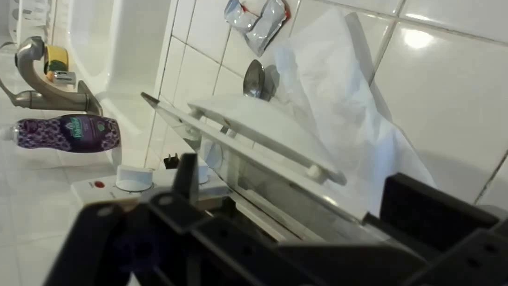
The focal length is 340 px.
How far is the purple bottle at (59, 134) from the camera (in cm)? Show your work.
True span: about 7.5 cm
Opposite edges: (59, 116), (59, 149)
Span in pixels = 149 - 116 = 33 px
Depth = focal length * true span / span in pixels = 340 * 7.5 / 33 = 77.3 cm
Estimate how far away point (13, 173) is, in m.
0.720
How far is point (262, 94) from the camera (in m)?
0.414
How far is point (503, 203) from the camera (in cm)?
22.8
